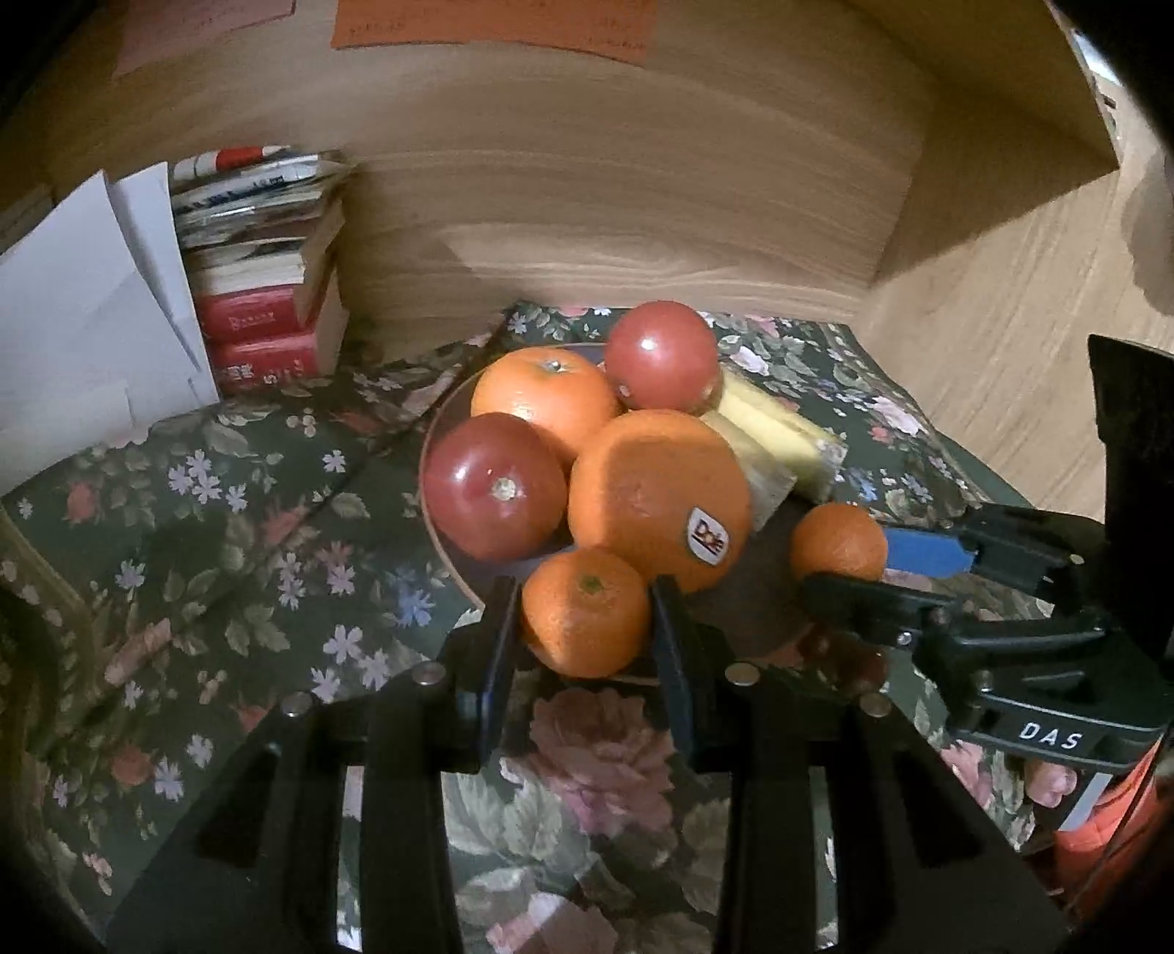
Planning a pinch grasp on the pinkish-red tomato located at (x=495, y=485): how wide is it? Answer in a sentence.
My estimate is 4.6 cm.

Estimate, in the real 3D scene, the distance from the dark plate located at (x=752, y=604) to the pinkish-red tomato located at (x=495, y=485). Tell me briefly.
Best guess: 10.8 cm.

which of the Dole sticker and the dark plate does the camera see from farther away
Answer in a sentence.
The dark plate is deeper.

